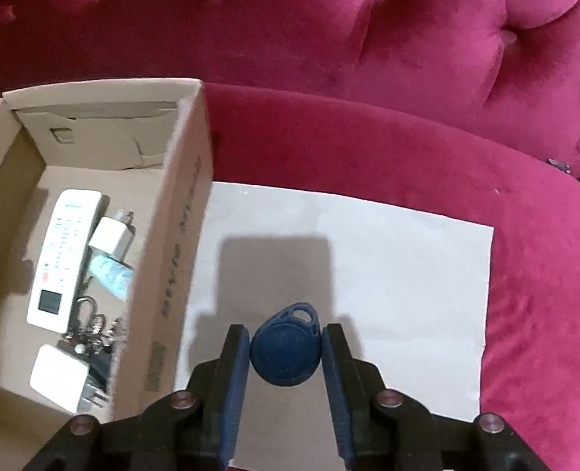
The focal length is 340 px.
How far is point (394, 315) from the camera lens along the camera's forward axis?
0.28m

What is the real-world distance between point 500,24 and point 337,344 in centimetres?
43.2

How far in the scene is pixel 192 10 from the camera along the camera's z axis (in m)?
0.34

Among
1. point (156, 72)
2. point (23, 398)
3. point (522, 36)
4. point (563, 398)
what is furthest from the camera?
point (156, 72)

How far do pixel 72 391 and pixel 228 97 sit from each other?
0.36m

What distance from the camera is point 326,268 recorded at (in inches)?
11.65

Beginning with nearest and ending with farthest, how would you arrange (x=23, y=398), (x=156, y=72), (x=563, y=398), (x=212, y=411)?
(x=212, y=411) → (x=23, y=398) → (x=563, y=398) → (x=156, y=72)

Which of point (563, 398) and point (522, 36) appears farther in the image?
point (522, 36)

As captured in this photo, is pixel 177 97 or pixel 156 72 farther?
pixel 156 72

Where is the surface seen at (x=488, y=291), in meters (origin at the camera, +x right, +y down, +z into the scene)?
(0.199, 0.055, 0.299)

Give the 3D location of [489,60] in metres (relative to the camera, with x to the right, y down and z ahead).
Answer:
(0.251, -0.222, 0.339)

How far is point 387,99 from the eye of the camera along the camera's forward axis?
41.0 cm

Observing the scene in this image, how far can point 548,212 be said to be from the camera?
35.6cm

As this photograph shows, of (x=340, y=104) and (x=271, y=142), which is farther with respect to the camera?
(x=340, y=104)

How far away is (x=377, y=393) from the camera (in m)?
0.08

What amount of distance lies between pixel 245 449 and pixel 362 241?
205 millimetres

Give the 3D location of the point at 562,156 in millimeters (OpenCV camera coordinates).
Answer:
(433, -129, 408)

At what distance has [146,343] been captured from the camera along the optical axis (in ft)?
0.58

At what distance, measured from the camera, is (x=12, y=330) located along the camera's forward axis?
0.24 meters

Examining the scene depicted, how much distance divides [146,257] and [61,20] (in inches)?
17.64

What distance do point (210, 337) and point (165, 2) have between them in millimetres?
386

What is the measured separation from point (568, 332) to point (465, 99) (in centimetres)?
31.8

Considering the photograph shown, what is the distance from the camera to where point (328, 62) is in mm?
383
